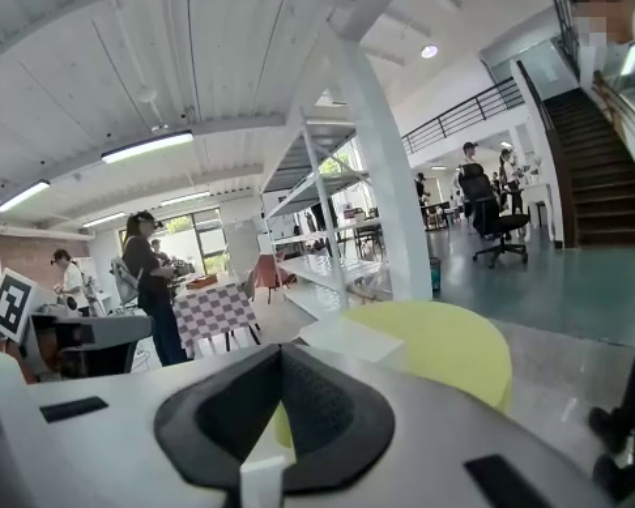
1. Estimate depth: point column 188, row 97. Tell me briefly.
The camera is 5.1 feet from point column 188, row 97.
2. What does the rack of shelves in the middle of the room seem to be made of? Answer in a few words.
White painted metal
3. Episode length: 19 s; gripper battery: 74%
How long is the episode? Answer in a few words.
19 seconds
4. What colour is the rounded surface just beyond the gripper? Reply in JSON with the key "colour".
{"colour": "yellow-green"}
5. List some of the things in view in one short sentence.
There are several people, a staircase, a black office chair, white shelves, a checked cloth and ceiling lights.
